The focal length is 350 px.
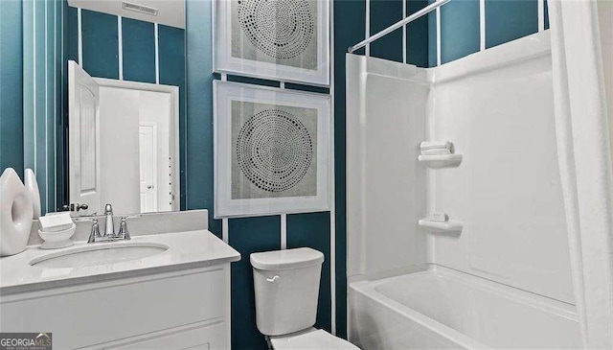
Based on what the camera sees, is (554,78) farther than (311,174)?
No

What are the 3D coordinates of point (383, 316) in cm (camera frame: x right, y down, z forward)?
(39, 71, 175)

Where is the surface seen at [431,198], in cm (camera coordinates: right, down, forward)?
(83, 16, 231)

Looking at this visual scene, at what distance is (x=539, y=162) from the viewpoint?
1.71 m

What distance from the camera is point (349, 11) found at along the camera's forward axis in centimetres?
205

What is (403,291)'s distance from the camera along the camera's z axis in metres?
2.06

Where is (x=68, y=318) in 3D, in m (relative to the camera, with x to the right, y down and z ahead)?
(-0.68, 0.41, 0.99)

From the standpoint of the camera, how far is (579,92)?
897 mm

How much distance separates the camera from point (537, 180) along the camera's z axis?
5.66 feet

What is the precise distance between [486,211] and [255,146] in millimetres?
1344

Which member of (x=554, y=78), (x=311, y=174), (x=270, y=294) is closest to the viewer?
(x=554, y=78)

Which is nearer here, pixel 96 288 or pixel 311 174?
pixel 96 288

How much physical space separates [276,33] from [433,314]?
5.94 feet

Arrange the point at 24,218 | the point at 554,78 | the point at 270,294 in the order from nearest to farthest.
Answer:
1. the point at 554,78
2. the point at 24,218
3. the point at 270,294

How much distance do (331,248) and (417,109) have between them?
1.06 meters

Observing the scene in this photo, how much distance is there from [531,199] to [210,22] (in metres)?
1.82

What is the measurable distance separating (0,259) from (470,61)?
234 centimetres

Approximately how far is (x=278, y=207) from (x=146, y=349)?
0.91 m

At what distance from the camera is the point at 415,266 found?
2254mm

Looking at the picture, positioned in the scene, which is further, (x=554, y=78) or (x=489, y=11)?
(x=489, y=11)

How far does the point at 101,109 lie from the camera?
1.47m

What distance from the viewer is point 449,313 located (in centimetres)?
204

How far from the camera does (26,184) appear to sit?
4.31 ft
